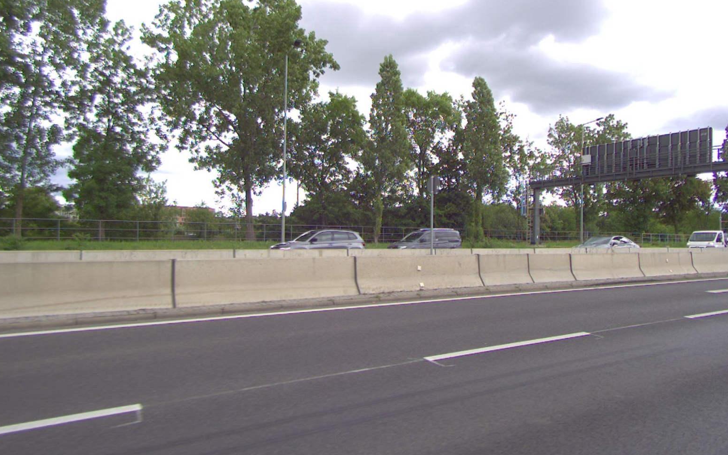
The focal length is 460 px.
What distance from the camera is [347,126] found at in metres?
35.7

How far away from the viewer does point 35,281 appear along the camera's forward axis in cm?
651

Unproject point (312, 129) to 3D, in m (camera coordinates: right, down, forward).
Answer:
(-4.15, -7.54, 37.01)

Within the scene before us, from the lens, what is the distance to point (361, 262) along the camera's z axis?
375 inches

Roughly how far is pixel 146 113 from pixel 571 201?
45.6 metres

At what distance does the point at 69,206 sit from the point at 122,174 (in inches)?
146

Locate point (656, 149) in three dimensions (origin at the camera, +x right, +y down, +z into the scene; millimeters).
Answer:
(19808, -5074, 31921)

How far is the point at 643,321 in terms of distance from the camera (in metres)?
7.61

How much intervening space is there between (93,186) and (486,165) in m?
28.1

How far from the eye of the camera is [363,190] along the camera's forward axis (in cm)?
4236

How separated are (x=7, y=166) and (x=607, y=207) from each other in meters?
66.4

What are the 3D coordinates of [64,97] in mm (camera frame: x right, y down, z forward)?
(-18238, -7585, 27687)

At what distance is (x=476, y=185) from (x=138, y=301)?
3326 centimetres

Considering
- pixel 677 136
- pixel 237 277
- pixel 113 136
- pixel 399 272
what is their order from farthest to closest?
pixel 677 136 > pixel 113 136 > pixel 399 272 > pixel 237 277

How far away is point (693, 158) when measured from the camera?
1231 inches

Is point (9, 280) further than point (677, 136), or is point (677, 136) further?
point (677, 136)

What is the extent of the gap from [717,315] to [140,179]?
30283 mm

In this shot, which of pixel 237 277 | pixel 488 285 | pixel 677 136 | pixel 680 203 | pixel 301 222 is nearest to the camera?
pixel 237 277

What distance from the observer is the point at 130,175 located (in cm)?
2879

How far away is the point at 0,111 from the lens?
26.4 metres

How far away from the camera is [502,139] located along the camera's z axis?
145ft

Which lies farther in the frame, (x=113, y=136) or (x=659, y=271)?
(x=113, y=136)

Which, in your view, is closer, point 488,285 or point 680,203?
point 488,285
